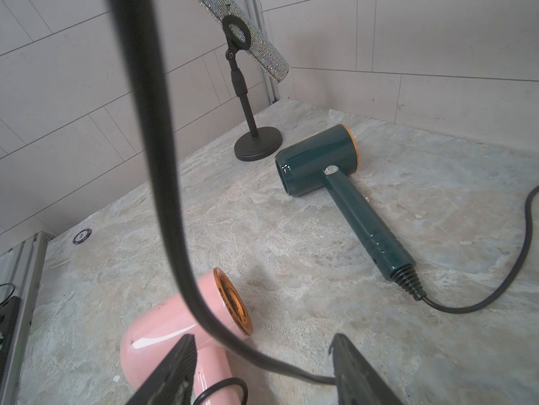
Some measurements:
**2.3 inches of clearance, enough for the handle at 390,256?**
Yep.

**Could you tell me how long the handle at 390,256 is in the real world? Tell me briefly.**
Maybe 6.3 inches.

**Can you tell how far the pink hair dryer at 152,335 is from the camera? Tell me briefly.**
8.4 inches from the camera.

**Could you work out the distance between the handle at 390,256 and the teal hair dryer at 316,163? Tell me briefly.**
Approximately 6.3 inches.

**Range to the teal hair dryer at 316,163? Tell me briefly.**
About 13.3 inches from the camera.

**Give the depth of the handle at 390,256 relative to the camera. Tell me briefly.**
I'd say 9.3 inches.

